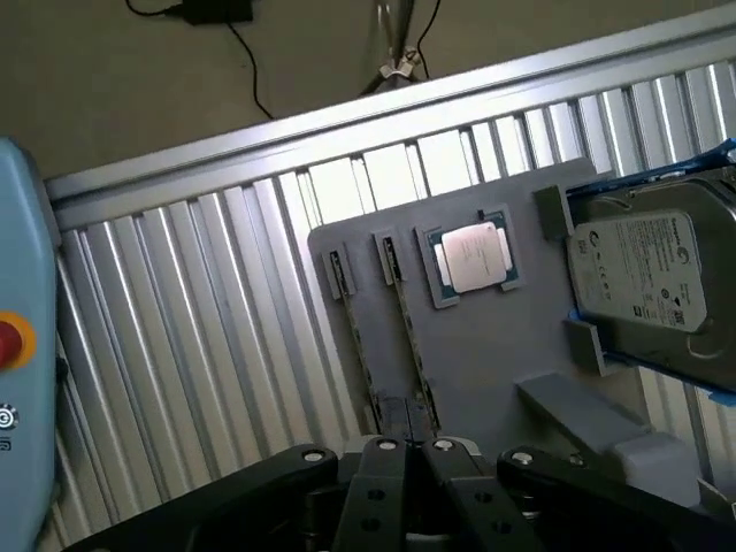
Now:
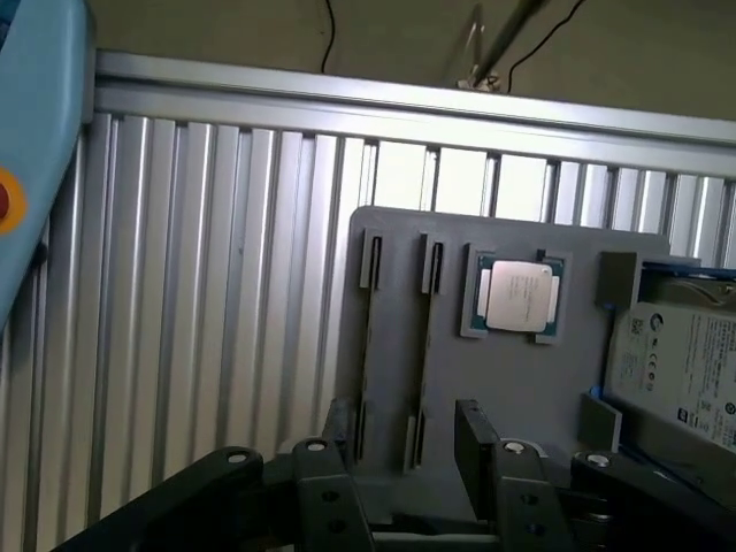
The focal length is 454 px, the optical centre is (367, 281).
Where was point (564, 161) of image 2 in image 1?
[473, 125]
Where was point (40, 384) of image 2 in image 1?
[102, 474]
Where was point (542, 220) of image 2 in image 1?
[474, 182]
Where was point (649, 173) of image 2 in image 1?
[552, 107]
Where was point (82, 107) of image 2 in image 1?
[49, 233]
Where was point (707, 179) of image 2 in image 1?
[606, 94]
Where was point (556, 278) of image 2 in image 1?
[500, 230]
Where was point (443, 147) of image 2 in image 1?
[364, 153]
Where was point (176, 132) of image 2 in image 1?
[135, 224]
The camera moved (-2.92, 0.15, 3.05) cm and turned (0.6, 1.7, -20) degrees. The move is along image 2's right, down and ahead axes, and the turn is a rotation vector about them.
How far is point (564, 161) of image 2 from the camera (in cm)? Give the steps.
Match in image 1: (473, 125)
Lens distortion: small
Without the rotation = (473, 125) rotated by (-0.6, -1.7, 20) degrees = (504, 174)
Shift in x = 504 - 564 = -60 px
Pixels from centre = 504 - 367 = 137 px
Depth = (focal length * move right - pixels from centre * move ahead) / shift = (454 * (-2.92) - 137 * 3.05) / (-60) = (-1325.68 - 417.85) / (-60) = -1743.53 / (-60) = 29.1 cm
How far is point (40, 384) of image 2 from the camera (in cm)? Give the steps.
Match in image 1: (102, 474)
Lens distortion: small
Without the rotation = (102, 474) rotated by (-0.6, -1.7, 20) degrees = (30, 376)
Shift in x = 30 - 40 = -10 px
Pixels from centre = 30 - 367 = -337 px
Depth = (focal length * move right - pixels from centre * move ahead) / shift = (454 * (-2.92) - (-337) * 3.05) / (-10) = (-1325.68 - (-1027.85)) / (-10) = -297.83 / (-10) = 29.8 cm
